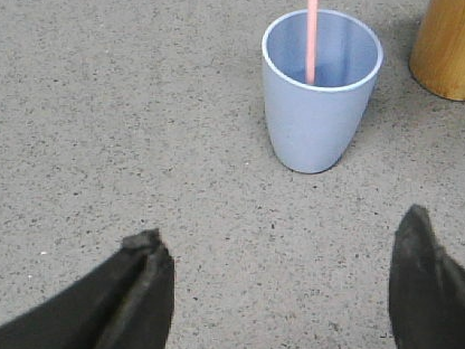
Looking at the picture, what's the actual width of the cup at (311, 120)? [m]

About 0.070 m.

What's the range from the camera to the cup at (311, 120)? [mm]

It's about 355 mm away.

